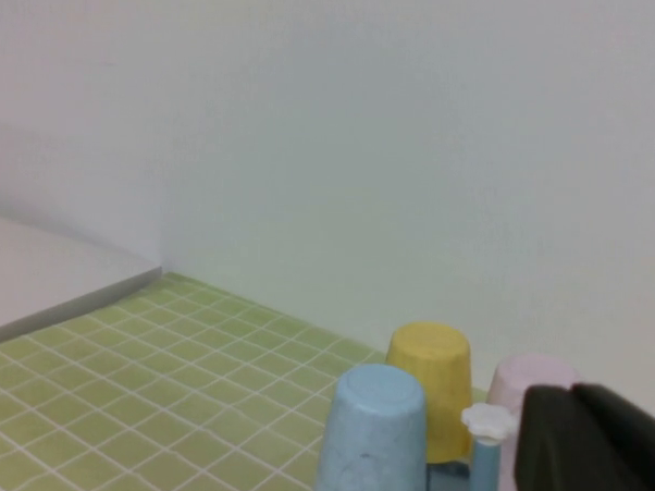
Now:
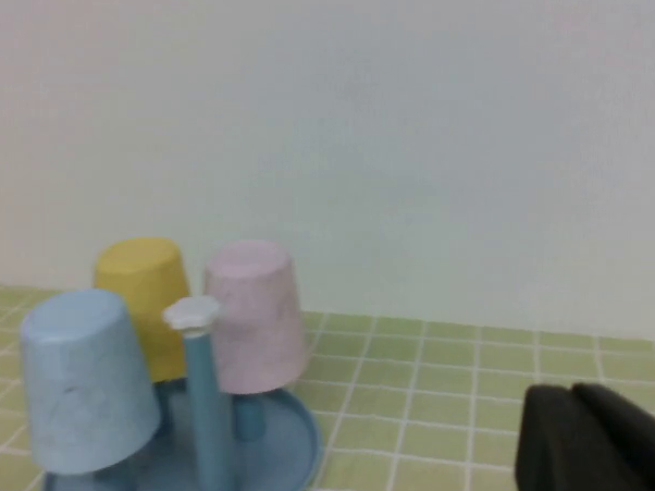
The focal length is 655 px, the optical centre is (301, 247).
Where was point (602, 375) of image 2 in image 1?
out of view
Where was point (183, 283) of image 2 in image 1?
[468, 377]
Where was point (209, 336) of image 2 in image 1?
[499, 447]
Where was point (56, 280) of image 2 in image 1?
[330, 321]
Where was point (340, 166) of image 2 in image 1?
[644, 289]
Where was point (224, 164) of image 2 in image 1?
[517, 259]
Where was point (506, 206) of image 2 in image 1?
out of view
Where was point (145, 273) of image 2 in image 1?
[440, 363]
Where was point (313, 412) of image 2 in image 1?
out of view
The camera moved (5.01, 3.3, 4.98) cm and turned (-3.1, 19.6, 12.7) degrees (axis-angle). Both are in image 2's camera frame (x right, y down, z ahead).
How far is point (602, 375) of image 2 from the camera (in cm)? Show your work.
In image 1: out of view, so can't triangulate
Estimated depth: about 54.0 cm
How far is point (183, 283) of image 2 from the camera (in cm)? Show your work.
In image 1: (468, 377)
Lens distortion: small
With the camera's turn undone = (468, 377) rotated by (3.1, -19.6, -12.7) degrees = (261, 323)
Parallax in x = 261 - 183 = 78 px
Pixels from centre = 261 - 301 = -40 px
Depth = (focal length * move right - pixels from centre * move ahead) / parallax = (655 * 5.01 - (-40) * 4.98) / 78 = (3281.55 - (-199.2)) / 78 = 3480.75 / 78 = 44.6 cm
